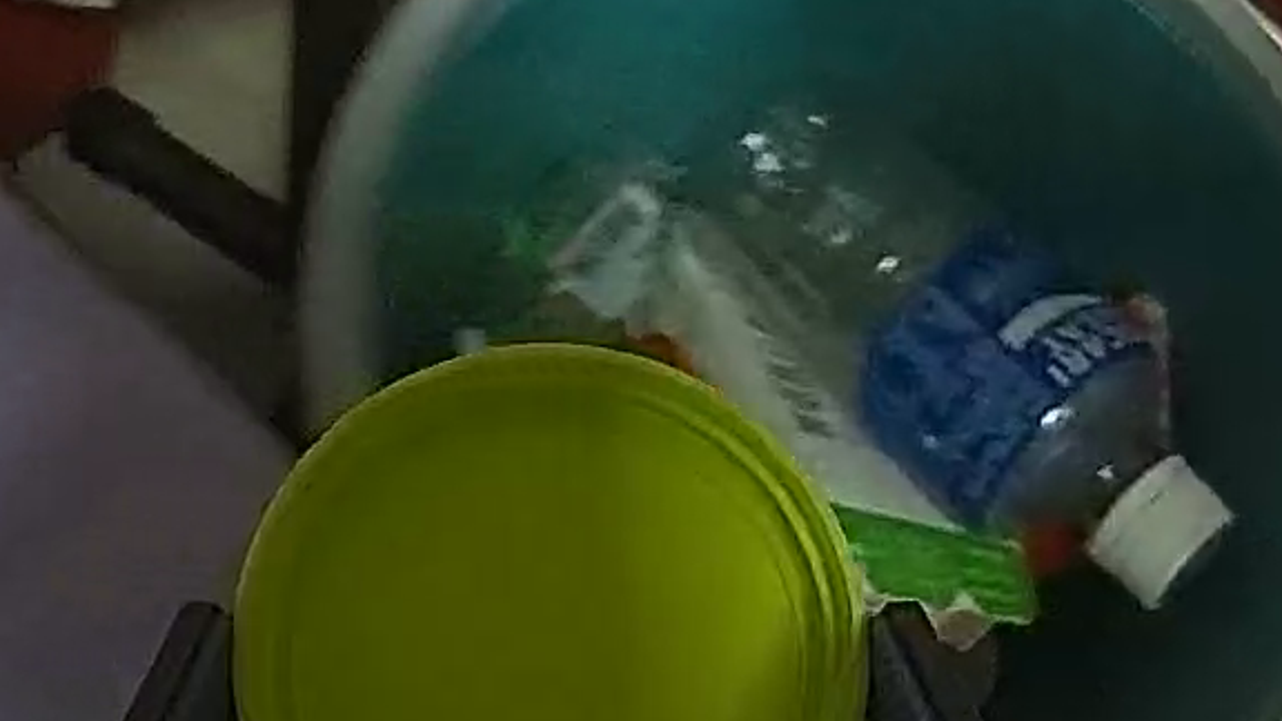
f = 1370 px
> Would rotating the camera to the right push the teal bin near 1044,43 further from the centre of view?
no
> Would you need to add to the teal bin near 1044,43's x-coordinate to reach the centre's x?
no
